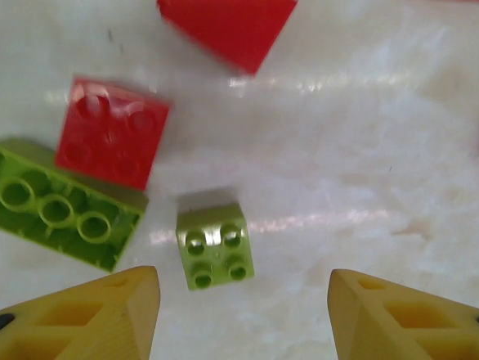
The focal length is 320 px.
Cutting the photo along a vertical line between the lime green brick at (212, 236) and the red lego at (113, 127), which half, left or right, would the red lego at (113, 127) end up in? Left
Suppose this photo were printed on window glass so it reads correctly from indoors. Seen from outdoors, is the lime green brick at (212, 236) to the left or right of the red lego at (113, 127)? Left
